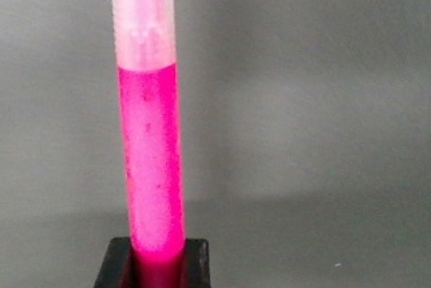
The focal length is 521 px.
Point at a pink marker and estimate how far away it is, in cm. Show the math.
Position in the image: (149, 170)
Endpoints: (123, 145), (181, 143)
Span in pixels = √((181 − 123)² + (145 − 143)²) = 58 px
Physical span ≈ 1.5 cm
Distance = focal length × physical span / span in pixels = 521 × 1.5 / 58 = 13.5 cm
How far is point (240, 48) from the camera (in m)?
0.174
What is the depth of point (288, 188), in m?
0.188
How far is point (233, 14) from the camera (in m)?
0.170
